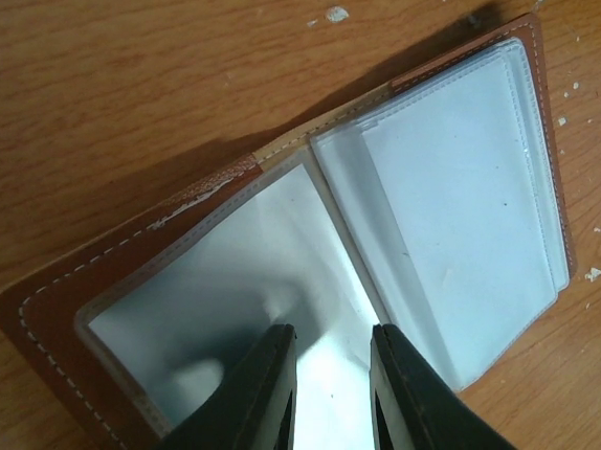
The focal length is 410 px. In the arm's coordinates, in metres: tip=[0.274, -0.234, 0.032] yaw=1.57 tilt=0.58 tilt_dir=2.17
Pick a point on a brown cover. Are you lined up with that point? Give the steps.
Brown cover: at (38, 308)
Spot straight below the gripper: (308, 329)
Offset right in the image ~ -0.058 m
Offset up in the image ~ 0.016 m
Image right, in the arm's axes = (cos(yaw), sin(yaw)) = (cos(1.57), sin(1.57)) = (0.001, 1.000)
Image up, in the arm's axes = (-sin(yaw), cos(yaw)) = (-1.000, 0.001)
Move = offset right * image right + offset up * image up = -0.058 * (0.001, 1.000) + 0.016 * (-1.000, 0.001) = (-0.016, -0.058) m
Goal = tip + move = (0.274, -0.234) + (-0.016, -0.058) = (0.258, -0.292) m
Distance to move = sqrt((-0.016)**2 + (-0.058)**2) = 0.060 m
Lined up (within 0.02 m)? 0.060 >= 0.02, so no
